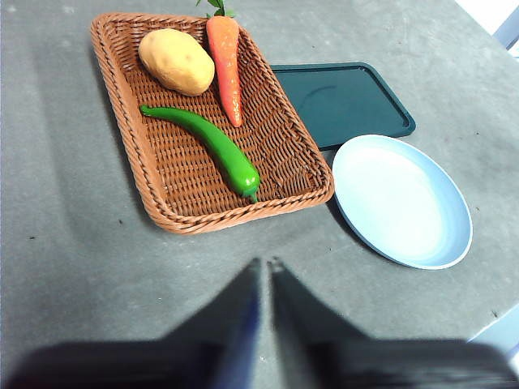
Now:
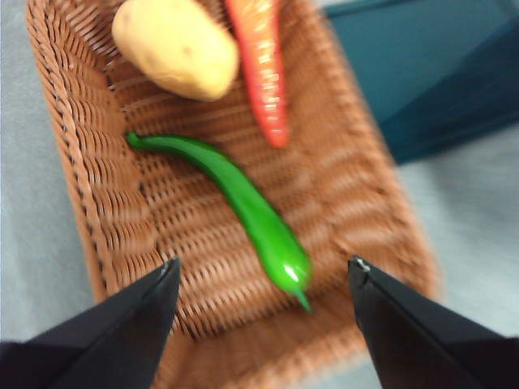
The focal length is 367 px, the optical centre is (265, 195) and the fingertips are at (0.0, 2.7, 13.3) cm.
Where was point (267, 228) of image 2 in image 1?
[233, 156]
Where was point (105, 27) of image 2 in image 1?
[129, 50]
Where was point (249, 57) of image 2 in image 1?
[222, 70]
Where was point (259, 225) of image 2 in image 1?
[228, 154]
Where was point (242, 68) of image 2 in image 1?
[216, 80]
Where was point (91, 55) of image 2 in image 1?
[119, 63]
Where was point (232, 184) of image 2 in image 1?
[211, 132]
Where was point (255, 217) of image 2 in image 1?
[225, 150]
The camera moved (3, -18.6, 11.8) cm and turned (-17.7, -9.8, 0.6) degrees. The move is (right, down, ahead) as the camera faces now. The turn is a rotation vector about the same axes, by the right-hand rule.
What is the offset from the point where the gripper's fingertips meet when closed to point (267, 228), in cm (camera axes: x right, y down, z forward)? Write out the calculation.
Same point in image 1: (233, 156)
Lens distortion: small
Without the rotation = (233, 156) rotated by (17.7, 9.8, -0.6) degrees = (295, 33)
Disparity in y = 33 − 228 = -195 px
Pixels from centre = 33 − 195 = -162 px
Depth = (focal length × move down − pixels from centre × move ahead) ÷ disparity = (367 × (-18.6) − (-162) × 11.8) ÷ (-195) = (-6826.2 − (-1911.6)) ÷ (-195) = -4914.6 ÷ (-195) = 25.2 cm
Right of the camera = (x − centre x) × depth ÷ focal length = (267 − 265) × 25.2 ÷ 367 = 0.1 cm
Down from the camera = (y − centre y) × depth ÷ focal length = (228 − 195) × 25.2 ÷ 367 = 2.3 cm
From the fingertips = (right, down, depth) − fingertips = (0.1, 2.3, 25.2) − (0.0, 2.7, 13.3) = (0.1, -0.4, 11.9) cm
If I closed now, would that point be between the fingertips? no
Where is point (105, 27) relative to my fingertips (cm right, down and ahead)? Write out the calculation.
Same point in image 1: (129, 50)
Lens distortion: small
Without the rotation = (129, 50) rotated by (17.7, 9.8, -0.6) degrees = (176, -90)
Disparity in y = -90 − 27 = -117 px
Pixels from centre = -90 − 195 = -285 px
Depth = (focal length × move down − pixels from centre × move ahead) ÷ disparity = (367 × (-18.6) − (-285) × 11.8) ÷ (-117) = (-6826.2 − (-3363)) ÷ (-117) = -3463.2 ÷ (-117) = 29.6 cm
Right of the camera ≈ -12.8 cm
Down from the camera ≈ -13.4 cm
From the fingertips = (right, down, depth) − fingertips = (-12.8, -13.4, 29.6) − (0.0, 2.7, 13.3) = (-12.8, -16.1, 16.3) cm
If I closed now, would that point be between the fingertips? no
